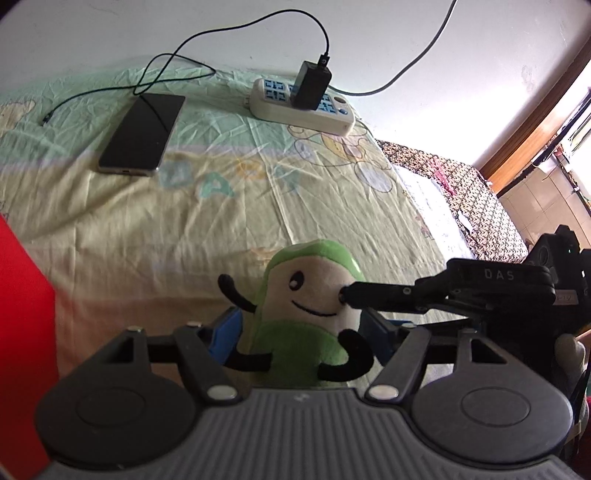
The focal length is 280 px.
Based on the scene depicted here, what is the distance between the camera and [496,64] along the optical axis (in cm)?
54.6

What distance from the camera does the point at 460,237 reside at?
0.62 meters

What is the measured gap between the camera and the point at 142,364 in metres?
0.07

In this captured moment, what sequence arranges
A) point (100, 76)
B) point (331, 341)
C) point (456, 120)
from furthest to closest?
point (456, 120)
point (100, 76)
point (331, 341)

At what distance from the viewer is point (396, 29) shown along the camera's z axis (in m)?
0.44

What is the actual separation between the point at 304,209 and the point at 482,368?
0.839ft

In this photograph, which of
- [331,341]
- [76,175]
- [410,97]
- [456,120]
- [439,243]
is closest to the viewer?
[331,341]

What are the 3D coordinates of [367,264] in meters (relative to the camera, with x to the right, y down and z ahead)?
(0.067, 0.020, 0.290)

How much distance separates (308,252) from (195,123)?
0.831 ft

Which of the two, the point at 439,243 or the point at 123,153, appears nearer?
the point at 123,153

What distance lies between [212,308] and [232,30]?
1.533 ft

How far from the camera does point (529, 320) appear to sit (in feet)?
0.44

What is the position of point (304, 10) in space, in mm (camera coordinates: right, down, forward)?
(-1, -432, 366)

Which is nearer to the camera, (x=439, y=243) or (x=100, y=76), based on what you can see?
(x=100, y=76)

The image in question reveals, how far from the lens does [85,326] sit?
15.1 centimetres

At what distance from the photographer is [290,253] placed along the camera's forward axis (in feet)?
0.63

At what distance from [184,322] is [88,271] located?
9.5cm

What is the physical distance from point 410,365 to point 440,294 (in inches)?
3.19

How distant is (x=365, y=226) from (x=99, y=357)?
0.978ft

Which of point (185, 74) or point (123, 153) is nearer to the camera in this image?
point (123, 153)

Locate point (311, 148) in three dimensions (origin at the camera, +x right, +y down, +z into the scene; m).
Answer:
(0.010, -0.137, 0.371)

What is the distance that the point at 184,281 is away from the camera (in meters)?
0.20

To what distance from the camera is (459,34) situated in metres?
0.45
